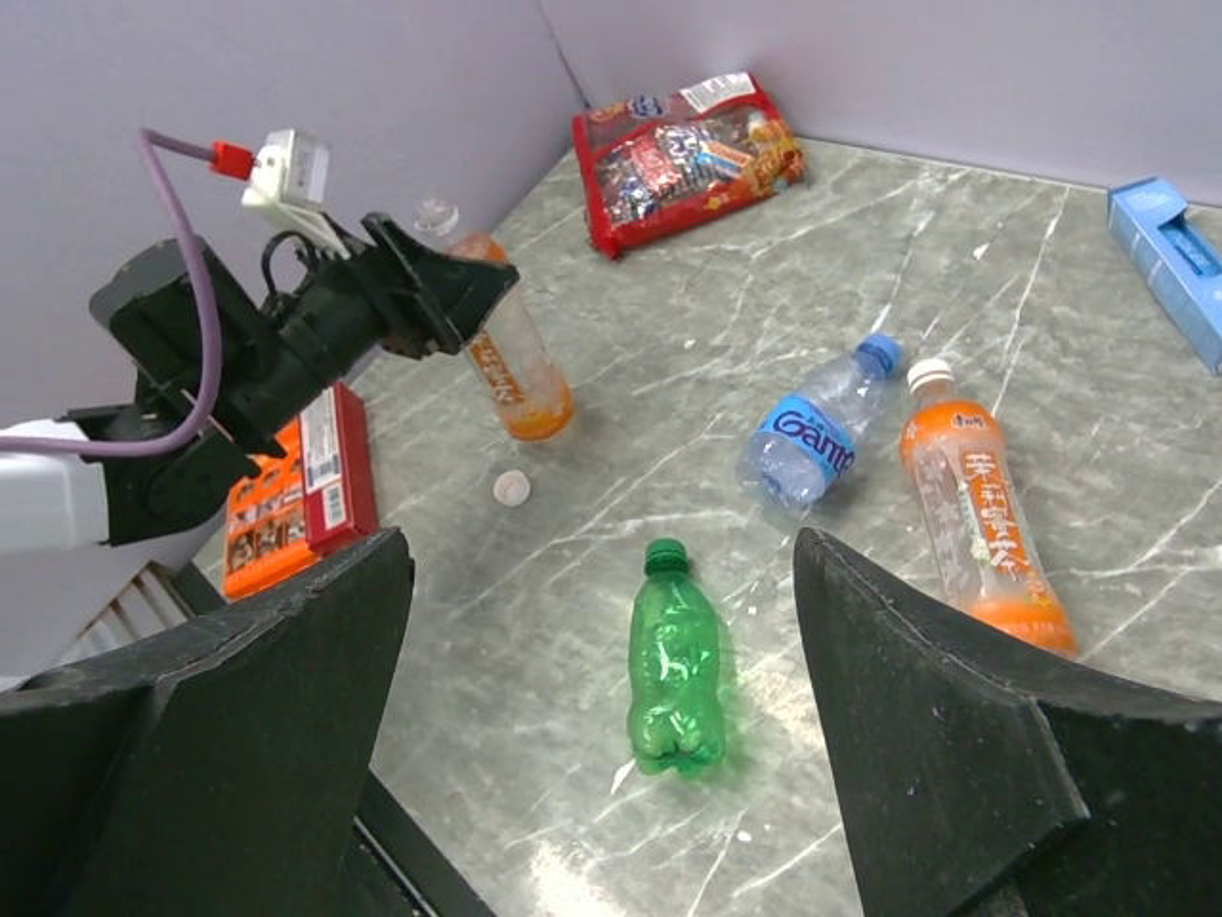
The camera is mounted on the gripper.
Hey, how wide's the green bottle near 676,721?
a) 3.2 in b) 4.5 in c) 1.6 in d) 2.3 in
d)
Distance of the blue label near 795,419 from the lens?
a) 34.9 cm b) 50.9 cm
b)
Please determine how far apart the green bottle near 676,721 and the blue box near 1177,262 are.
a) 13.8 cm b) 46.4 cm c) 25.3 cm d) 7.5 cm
b)
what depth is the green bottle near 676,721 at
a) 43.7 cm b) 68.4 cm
a)
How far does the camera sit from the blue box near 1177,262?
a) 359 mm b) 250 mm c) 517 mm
c)
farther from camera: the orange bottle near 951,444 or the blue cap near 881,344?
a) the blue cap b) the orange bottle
a)
